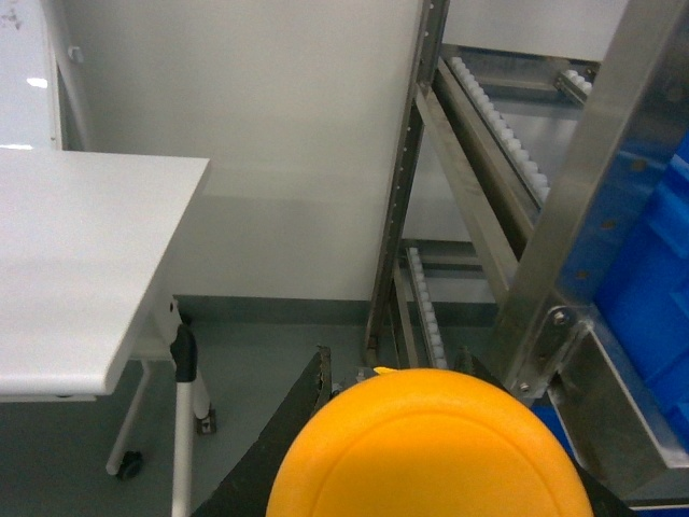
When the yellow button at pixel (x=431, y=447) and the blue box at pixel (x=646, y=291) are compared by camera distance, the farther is the blue box.
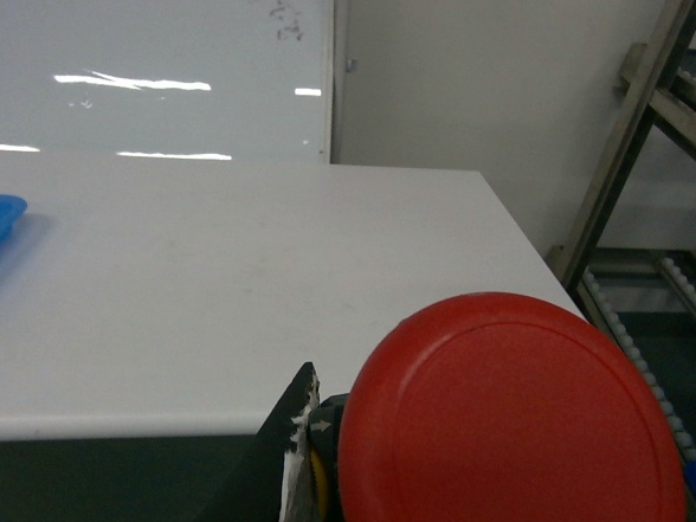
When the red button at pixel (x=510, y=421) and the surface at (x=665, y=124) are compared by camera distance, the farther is the surface at (x=665, y=124).
